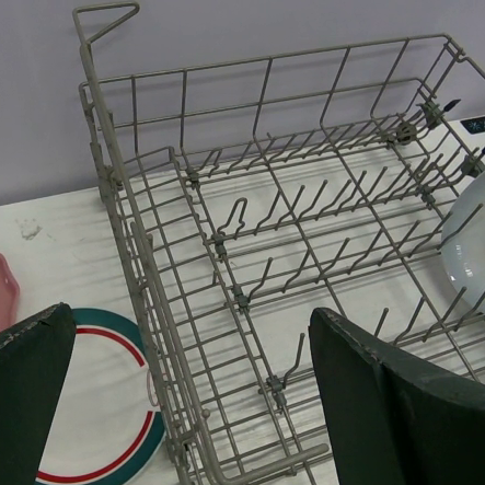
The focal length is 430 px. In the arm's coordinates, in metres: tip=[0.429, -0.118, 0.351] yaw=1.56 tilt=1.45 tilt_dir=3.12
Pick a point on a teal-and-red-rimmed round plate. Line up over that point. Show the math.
Teal-and-red-rimmed round plate: pixel (107, 429)
Spot straight below the gripper: (172, 458)
Offset right in the picture: about -0.066 m
Offset up in the picture: about 0.028 m
Picture right, in the arm's axes = (cos(yaw), sin(yaw)) = (cos(1.56), sin(1.56)) = (0.011, 1.000)
Picture up, in the arm's axes = (-sin(yaw), cos(yaw)) = (-1.000, 0.011)
Move = offset right * picture right + offset up * picture up = -0.066 * (0.011, 1.000) + 0.028 * (-1.000, 0.011) = (-0.029, -0.066) m
Goal = tip + move = (0.429, -0.118) + (-0.029, -0.066) = (0.400, -0.184) m
Distance to move = sqrt((-0.029)^2 + (-0.066)^2) = 0.072 m
Lined up already (within 0.02 m)? 0.072 >= 0.02, so no
